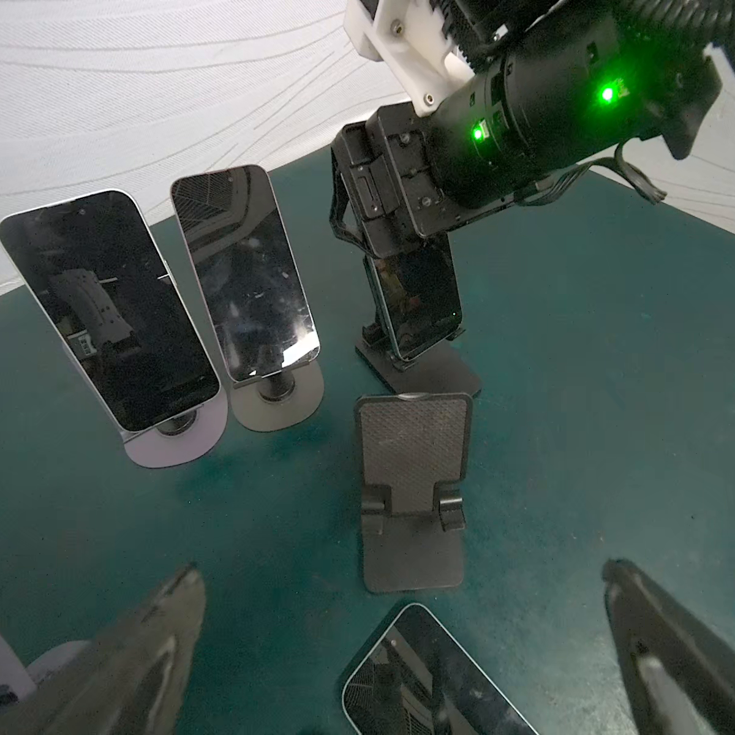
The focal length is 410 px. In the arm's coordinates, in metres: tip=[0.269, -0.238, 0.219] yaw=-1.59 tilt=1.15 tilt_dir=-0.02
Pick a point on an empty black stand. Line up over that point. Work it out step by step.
Empty black stand: at (413, 484)
Where the gripper would land: (391, 667)
Gap right in the picture: about 0.013 m
Gap up in the picture: about 0.085 m
Picture right, in the arm's axes = (cos(yaw), sin(yaw)) = (cos(-1.59), sin(-1.59)) = (-0.019, -1.000)
Picture up, in the arm's axes = (-sin(yaw), cos(yaw)) = (1.000, -0.019)
Move = gap right * picture right + gap up * picture up = 0.013 * (-0.019, -1.000) + 0.085 * (1.000, -0.019) = (0.085, -0.015) m
Target = tip + move = (0.269, -0.238) + (0.085, -0.015) = (0.354, -0.253) m
Length of the move = sqrt(0.085^2 + (-0.015)^2) = 0.086 m
Lined up before the move (within 0.02 m)? 0.086 >= 0.02, so no
